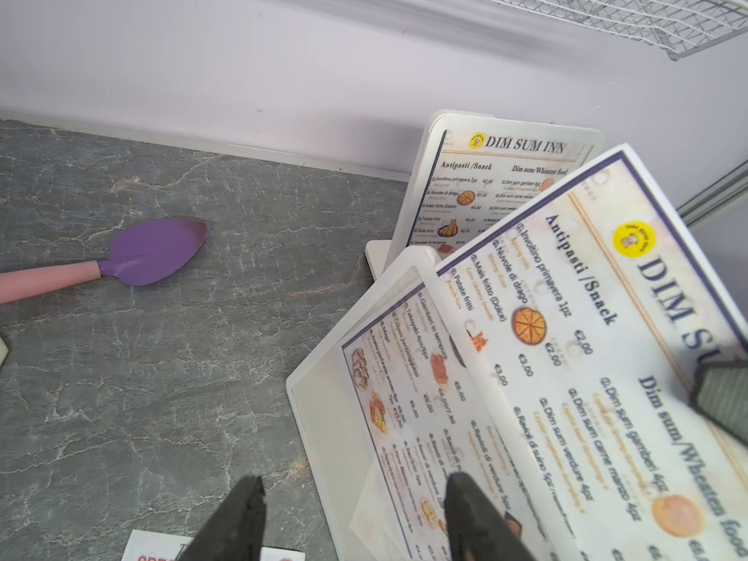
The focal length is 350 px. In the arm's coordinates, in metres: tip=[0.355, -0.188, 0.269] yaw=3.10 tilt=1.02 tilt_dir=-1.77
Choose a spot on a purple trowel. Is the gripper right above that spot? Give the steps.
Purple trowel: pixel (154, 248)
Spot straight below the gripper: (275, 512)
Offset right in the picture ≈ -0.157 m
Offset up in the picture ≈ 0.234 m
Picture right, in the arm's axes = (cos(yaw), sin(yaw)) = (cos(3.10), sin(3.10)) = (-0.999, 0.042)
Picture up, in the arm's axes = (-sin(yaw), cos(yaw)) = (-0.042, -0.999)
Move = offset right × picture right + offset up × picture up = -0.157 × (-0.999, 0.042) + 0.234 × (-0.042, -0.999) = (0.147, -0.240) m
Goal = tip + move = (0.355, -0.188) + (0.147, -0.240) = (0.502, -0.428) m
Distance to move = √(0.147² + (-0.240)²) = 0.281 m
Lined up (within 0.02 m)? 0.281 ≥ 0.02, so no
